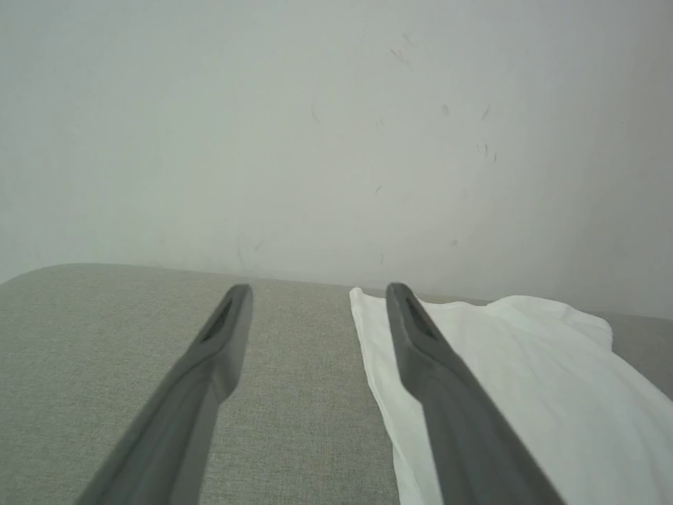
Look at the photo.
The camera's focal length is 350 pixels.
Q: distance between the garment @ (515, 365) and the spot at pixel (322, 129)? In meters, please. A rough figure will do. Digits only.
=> 0.41
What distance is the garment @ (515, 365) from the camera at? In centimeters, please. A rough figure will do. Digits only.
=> 34
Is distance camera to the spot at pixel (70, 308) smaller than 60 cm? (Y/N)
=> Y
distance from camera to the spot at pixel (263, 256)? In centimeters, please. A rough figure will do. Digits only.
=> 64
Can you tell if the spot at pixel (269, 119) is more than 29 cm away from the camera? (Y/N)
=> Y
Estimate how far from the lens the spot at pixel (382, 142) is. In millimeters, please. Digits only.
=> 544
